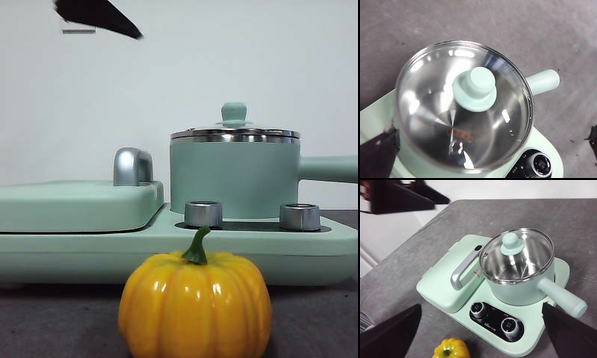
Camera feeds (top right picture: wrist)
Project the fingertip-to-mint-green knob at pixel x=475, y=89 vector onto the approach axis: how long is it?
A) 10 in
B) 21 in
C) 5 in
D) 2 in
C)
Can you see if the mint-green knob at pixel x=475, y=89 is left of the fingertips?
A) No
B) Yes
B)
